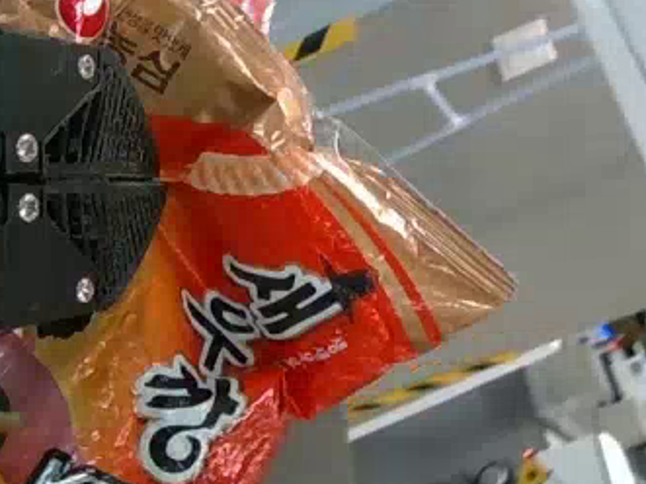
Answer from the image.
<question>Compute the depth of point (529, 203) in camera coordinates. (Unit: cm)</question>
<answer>146.9</answer>
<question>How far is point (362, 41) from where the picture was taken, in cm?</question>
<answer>189.6</answer>
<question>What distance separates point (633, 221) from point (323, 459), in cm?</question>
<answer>90.0</answer>
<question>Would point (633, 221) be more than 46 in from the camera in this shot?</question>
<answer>Yes</answer>
